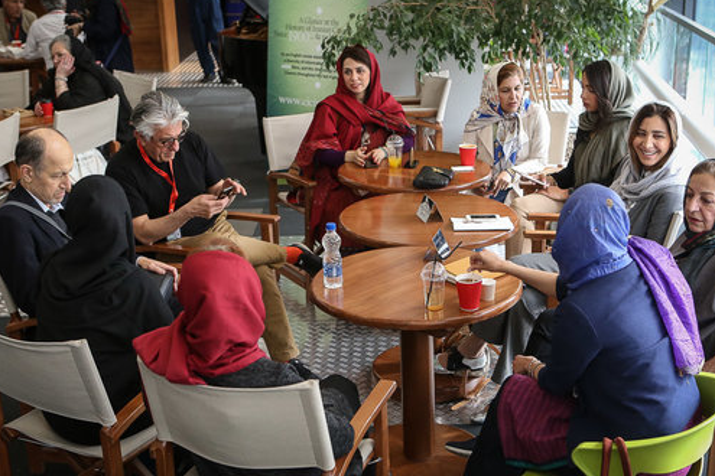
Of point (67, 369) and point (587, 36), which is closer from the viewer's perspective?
point (67, 369)

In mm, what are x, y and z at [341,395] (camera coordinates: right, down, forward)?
(-51, 505, 2826)

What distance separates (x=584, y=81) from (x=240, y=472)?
2.85 metres

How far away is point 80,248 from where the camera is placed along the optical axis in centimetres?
284

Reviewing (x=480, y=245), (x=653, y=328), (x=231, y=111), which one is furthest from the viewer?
(x=231, y=111)

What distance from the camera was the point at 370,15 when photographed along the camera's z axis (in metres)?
6.47

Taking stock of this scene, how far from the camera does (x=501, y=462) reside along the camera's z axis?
107 inches

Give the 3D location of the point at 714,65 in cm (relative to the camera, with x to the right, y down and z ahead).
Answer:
(268, -130, 661)

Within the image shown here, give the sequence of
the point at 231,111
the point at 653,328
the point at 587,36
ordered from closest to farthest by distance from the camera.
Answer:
the point at 653,328 < the point at 587,36 < the point at 231,111

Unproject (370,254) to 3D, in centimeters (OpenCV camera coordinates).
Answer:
(5, 7, 367)

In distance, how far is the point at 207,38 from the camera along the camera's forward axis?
11.3 m

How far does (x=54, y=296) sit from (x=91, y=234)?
0.26m

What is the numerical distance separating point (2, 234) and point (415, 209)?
1.82 m

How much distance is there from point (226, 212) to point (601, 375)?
248cm

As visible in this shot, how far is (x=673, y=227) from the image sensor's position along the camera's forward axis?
368 cm

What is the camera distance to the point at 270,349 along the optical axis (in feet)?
13.6

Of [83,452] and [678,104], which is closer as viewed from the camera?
[83,452]

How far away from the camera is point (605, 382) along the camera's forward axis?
2406mm

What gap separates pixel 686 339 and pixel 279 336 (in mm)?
2127

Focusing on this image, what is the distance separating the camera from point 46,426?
9.86 feet

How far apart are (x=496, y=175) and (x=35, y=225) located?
2614 mm

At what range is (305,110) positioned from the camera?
6.96 meters

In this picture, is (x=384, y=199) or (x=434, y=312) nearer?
(x=434, y=312)
